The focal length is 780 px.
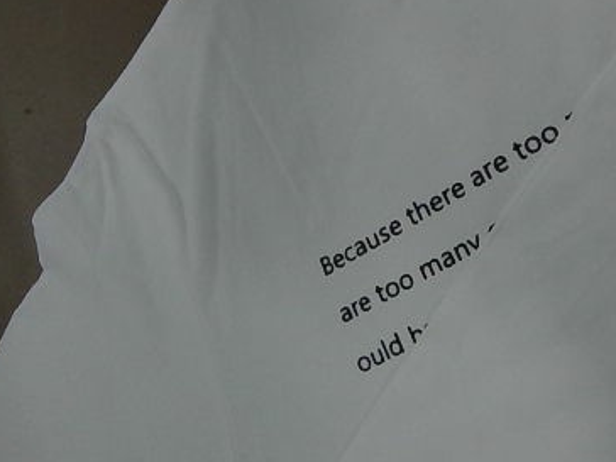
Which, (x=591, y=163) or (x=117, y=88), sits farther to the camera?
(x=117, y=88)

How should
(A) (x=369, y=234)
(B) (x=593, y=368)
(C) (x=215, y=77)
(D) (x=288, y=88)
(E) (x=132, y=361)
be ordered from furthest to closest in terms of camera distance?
(E) (x=132, y=361) → (C) (x=215, y=77) → (D) (x=288, y=88) → (A) (x=369, y=234) → (B) (x=593, y=368)

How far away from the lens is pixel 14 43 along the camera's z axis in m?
0.497

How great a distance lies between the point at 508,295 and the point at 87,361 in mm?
253

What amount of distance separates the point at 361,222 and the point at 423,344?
60mm

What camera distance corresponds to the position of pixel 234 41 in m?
0.393

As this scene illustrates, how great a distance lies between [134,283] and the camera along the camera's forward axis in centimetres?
43.3

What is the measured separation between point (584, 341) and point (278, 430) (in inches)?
6.05

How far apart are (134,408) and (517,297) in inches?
8.83

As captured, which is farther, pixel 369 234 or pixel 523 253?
pixel 369 234

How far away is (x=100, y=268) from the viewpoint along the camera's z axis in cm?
44.8

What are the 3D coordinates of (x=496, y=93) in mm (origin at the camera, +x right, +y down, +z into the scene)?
(77, -56, 312)

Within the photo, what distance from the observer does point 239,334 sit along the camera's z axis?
15.35 inches

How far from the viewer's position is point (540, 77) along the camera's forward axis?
301 millimetres

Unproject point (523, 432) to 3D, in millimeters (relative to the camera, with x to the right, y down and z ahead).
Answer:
(83, 78, 305)

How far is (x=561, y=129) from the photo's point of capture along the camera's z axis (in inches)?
11.70

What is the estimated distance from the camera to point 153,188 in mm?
425

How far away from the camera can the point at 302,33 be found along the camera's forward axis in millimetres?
369

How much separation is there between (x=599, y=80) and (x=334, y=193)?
0.420 feet

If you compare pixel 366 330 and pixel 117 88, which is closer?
pixel 366 330

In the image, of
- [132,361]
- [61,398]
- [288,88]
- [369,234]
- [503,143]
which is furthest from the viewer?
[61,398]

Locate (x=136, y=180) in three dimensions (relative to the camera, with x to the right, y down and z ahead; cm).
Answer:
(-9.3, -2.8, 43.3)

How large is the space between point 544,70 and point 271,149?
0.453 ft
